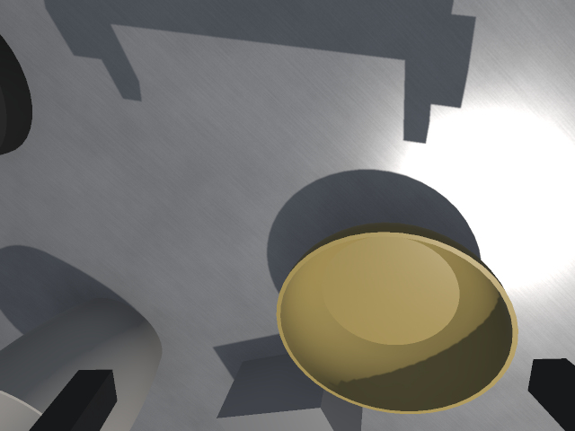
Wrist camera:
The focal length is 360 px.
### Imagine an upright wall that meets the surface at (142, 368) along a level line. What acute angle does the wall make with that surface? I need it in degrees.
10

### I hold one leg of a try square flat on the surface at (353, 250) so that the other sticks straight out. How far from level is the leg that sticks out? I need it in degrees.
90

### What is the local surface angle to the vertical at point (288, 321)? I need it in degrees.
11

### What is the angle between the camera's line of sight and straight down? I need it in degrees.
29

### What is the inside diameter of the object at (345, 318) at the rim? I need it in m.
0.11

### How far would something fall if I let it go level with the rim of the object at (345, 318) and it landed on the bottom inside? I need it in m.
0.03

